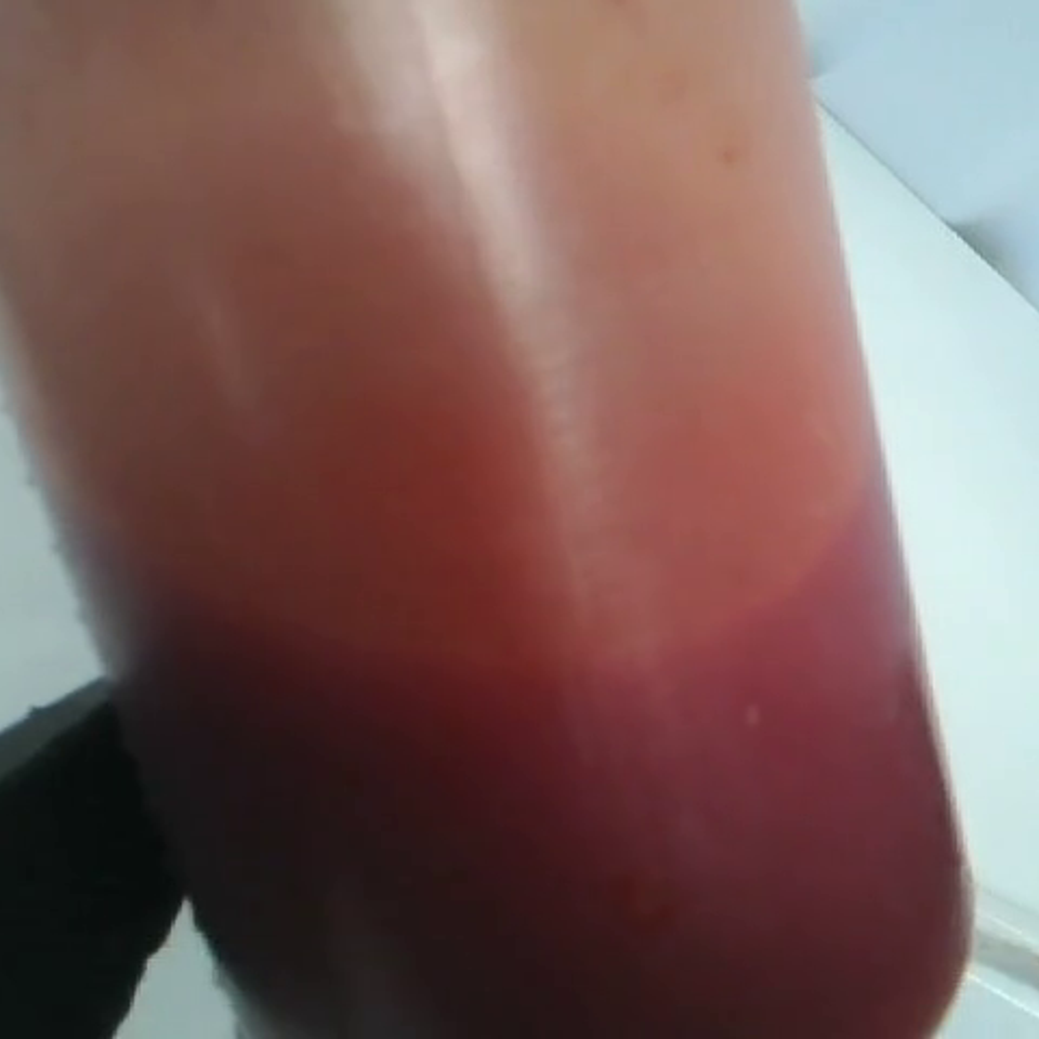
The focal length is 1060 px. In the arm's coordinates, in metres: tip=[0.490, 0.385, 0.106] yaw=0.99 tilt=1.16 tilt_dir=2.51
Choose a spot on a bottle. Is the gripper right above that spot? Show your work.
Bottle: pixel (416, 325)
Going straight down, the gripper lands at: (653, 775)
Error right in the image: about -0.026 m
Error up in the image: about -0.008 m, ignoring height (the point only appears above the landing spot because of the viewpoint)
Image right, in the arm's axes = (cos(yaw), sin(yaw)) = (cos(0.99), sin(0.99)) = (0.549, 0.836)
Image up, in the arm's axes = (-sin(yaw), cos(yaw)) = (-0.836, 0.549)
Move = error right * image right + error up * image up = -0.026 * (0.549, 0.836) + (-0.008) * (-0.836, 0.549) = (-0.008, -0.026) m
New position = tip + move = (0.490, 0.385) + (-0.008, -0.026) = (0.482, 0.359) m
Distance to move = sqrt((-0.008)^2 + (-0.026)^2) = 0.027 m
Lined up (within 0.02 m)? 0.027 >= 0.02, so no
